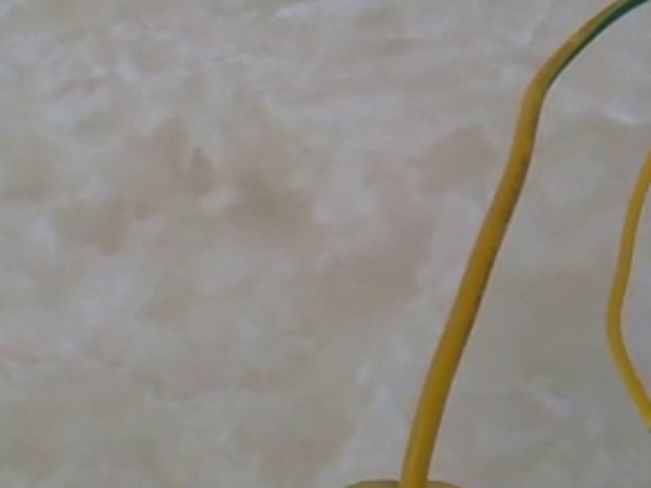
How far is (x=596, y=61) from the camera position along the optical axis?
379 mm

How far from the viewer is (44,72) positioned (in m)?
0.430

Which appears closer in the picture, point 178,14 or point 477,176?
point 477,176

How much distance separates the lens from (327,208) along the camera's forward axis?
1.269 feet

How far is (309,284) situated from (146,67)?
0.130 metres

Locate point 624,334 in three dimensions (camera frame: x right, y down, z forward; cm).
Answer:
(11.7, 3.6, 35.0)

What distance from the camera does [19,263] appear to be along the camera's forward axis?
408mm

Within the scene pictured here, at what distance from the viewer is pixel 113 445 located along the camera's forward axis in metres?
0.380

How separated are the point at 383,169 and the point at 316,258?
48mm

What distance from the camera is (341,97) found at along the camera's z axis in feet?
1.305

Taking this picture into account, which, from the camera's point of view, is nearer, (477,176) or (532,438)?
(532,438)

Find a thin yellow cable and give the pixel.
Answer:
(514, 155)

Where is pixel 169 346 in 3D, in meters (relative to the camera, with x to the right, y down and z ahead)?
(-0.065, 0.042, 0.386)

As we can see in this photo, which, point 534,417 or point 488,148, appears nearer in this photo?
point 534,417

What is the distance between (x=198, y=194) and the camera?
0.400m

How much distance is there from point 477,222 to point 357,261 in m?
0.052

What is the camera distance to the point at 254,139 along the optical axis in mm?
401

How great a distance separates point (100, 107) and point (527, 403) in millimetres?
231
